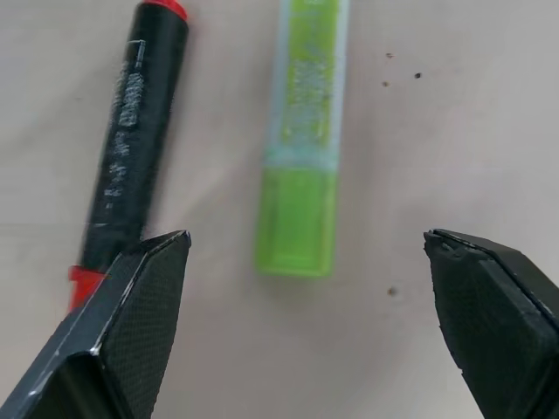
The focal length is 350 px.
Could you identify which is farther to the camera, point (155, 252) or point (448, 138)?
point (448, 138)

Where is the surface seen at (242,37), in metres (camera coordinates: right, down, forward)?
(-0.012, -0.063, 0.126)

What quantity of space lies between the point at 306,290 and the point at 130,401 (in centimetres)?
6.4

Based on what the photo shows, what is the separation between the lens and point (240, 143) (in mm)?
122

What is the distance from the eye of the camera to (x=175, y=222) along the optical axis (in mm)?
120

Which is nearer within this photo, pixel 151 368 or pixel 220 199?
pixel 151 368

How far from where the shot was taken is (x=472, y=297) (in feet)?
0.242

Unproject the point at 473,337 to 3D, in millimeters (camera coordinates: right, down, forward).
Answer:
(42, 27, 73)

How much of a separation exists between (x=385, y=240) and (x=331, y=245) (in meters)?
0.019

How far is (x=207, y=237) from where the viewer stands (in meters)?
0.118

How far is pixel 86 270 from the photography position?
0.357 ft

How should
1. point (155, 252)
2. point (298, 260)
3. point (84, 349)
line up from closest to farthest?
1. point (84, 349)
2. point (155, 252)
3. point (298, 260)

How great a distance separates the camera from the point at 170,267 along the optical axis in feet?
0.278

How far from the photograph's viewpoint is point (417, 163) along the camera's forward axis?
0.394ft

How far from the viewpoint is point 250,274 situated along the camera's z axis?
0.115 m

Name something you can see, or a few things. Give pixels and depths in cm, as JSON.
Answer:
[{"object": "green marker", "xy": [302, 147], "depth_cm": 11.4}]

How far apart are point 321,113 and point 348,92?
16 mm

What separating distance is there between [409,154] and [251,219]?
2.35 inches
